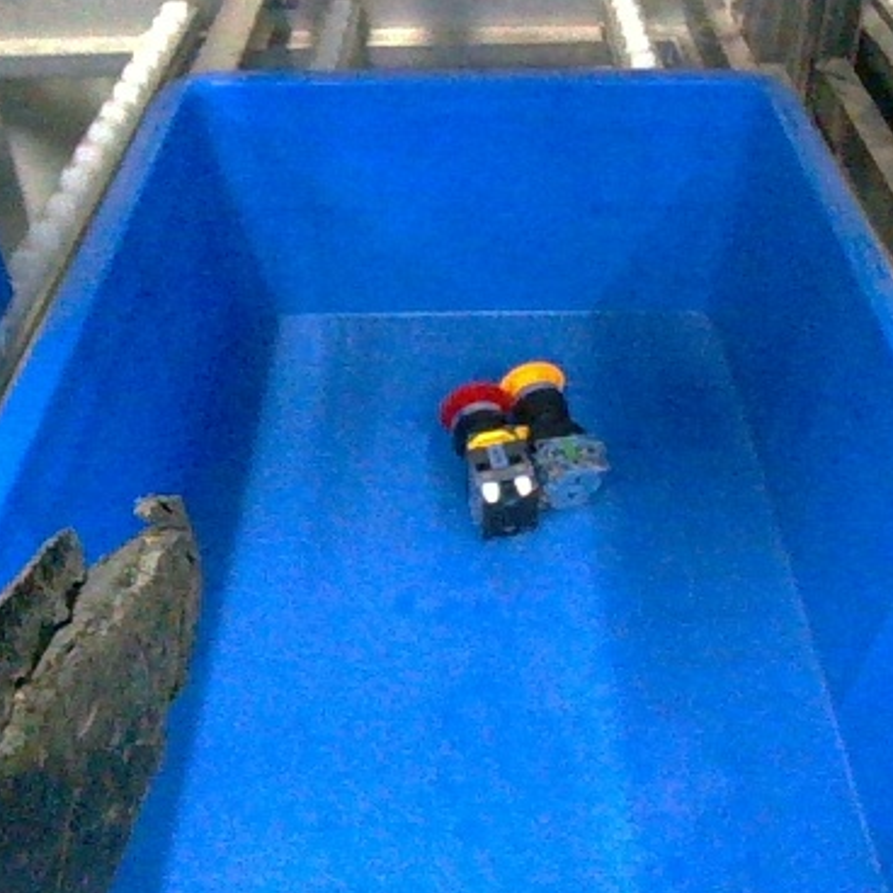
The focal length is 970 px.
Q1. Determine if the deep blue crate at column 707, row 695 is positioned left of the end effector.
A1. No

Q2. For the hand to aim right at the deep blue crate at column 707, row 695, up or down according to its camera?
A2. Down

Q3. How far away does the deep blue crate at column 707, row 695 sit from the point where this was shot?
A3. 42.7 cm

